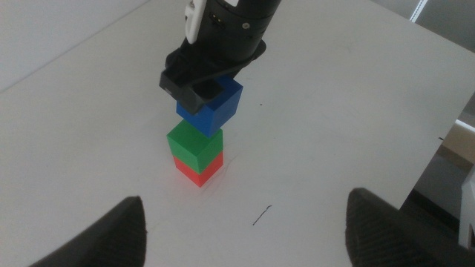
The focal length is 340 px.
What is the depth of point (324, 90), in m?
0.592
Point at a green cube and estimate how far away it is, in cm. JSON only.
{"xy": [195, 148], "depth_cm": 41.0}
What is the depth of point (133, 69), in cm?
63.2
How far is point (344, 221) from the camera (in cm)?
46.7
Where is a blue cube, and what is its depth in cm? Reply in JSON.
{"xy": [217, 111], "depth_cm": 33.5}
